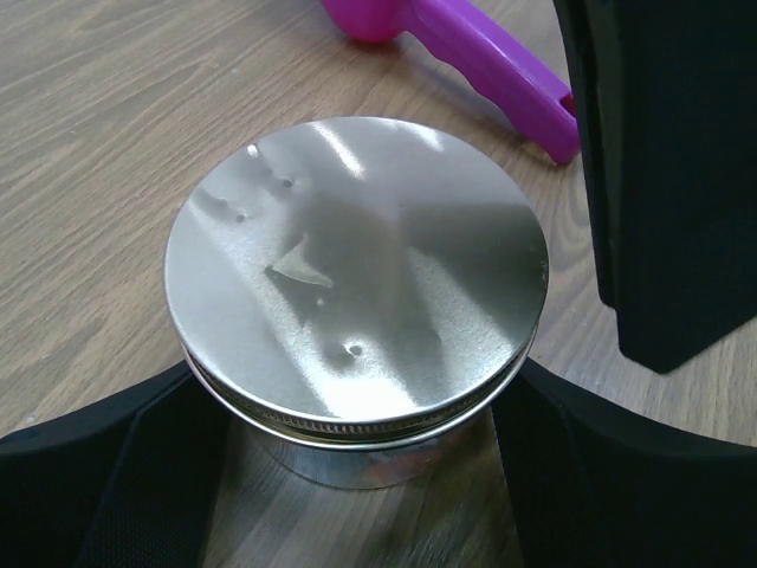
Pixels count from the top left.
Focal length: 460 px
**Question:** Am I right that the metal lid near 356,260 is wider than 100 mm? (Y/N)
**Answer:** N.

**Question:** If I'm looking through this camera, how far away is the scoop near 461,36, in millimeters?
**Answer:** 217

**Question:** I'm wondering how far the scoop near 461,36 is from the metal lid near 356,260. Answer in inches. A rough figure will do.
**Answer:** 7

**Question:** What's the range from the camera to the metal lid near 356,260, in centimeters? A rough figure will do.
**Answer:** 10

